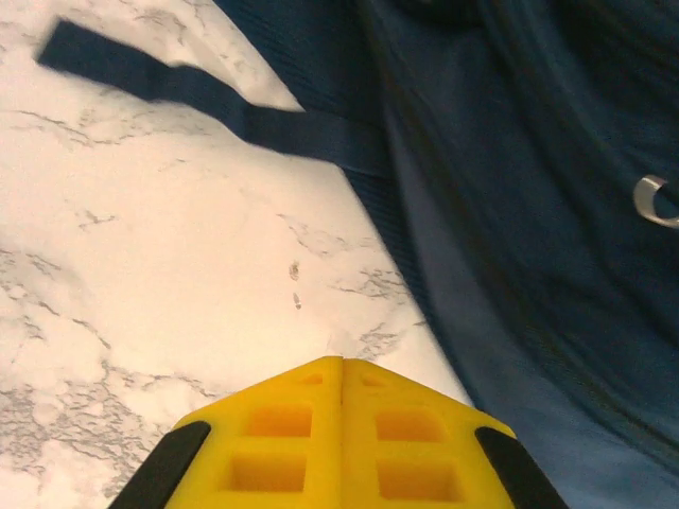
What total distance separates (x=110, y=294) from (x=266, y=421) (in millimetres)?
139

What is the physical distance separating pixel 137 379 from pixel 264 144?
11.7 cm

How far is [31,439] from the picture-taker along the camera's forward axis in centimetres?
16.8

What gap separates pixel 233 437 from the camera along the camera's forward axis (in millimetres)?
61

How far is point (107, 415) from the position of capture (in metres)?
0.174

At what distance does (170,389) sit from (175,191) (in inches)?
3.48

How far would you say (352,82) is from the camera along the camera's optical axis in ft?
0.596

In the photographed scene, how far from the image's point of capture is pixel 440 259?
173mm

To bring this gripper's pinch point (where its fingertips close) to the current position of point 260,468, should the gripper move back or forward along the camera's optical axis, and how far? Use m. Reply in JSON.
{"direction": "back", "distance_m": 0.036}

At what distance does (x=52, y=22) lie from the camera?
0.632 ft

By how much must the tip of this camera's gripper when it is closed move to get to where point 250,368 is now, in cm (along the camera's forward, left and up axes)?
(9.0, 4.0, -2.2)

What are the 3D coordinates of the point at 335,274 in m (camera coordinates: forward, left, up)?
(0.197, 0.001, -0.010)

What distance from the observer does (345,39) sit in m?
0.180

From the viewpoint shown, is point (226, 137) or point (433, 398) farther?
point (226, 137)

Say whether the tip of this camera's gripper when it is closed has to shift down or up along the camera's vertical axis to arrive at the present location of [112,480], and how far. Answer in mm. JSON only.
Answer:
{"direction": "down", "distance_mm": 65}

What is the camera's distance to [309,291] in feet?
0.636

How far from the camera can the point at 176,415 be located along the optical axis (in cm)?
17.8

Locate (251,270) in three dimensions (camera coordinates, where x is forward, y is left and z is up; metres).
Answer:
(0.191, 0.040, -0.008)

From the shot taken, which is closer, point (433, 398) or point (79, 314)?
point (433, 398)

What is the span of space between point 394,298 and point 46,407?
0.515ft

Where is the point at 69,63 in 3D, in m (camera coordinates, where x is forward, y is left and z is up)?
(0.189, 0.123, 0.087)

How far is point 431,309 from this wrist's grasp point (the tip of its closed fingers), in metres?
0.096

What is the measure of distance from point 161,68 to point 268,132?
0.059 metres

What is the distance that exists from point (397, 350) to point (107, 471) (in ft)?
0.441
